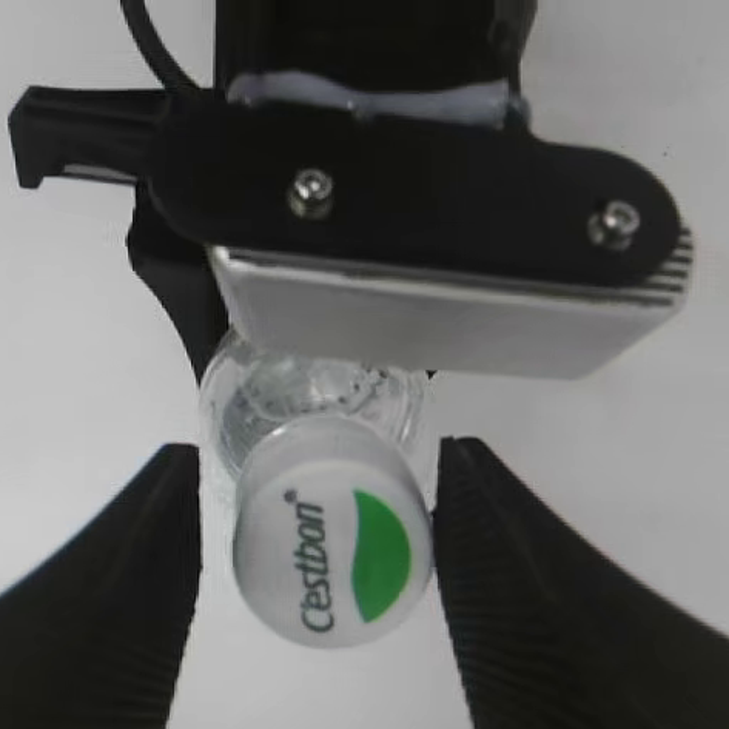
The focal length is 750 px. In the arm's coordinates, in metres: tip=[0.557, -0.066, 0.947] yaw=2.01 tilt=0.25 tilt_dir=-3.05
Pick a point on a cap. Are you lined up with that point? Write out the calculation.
Cap: at (329, 534)
Going straight down, the gripper lands at: (321, 500)
Error right in the picture ≈ 0.000 m
Error up in the picture ≈ -0.002 m
Picture right, in the arm's axes = (cos(yaw), sin(yaw)) = (cos(2.01), sin(2.01)) = (-0.425, 0.905)
Picture up, in the arm's axes = (-sin(yaw), cos(yaw)) = (-0.905, -0.425)
Move = error right * picture right + error up * picture up = 0.000 * (-0.425, 0.905) + (-0.002) * (-0.905, -0.425) = (0.002, 0.001) m
Target = tip + move = (0.557, -0.066) + (0.002, 0.001) = (0.559, -0.065) m
Length of the move = sqrt(0.002^2 + 0.001^2) = 0.002 m
Lined up (within 0.02 m)? 0.002 < 0.02, so yes
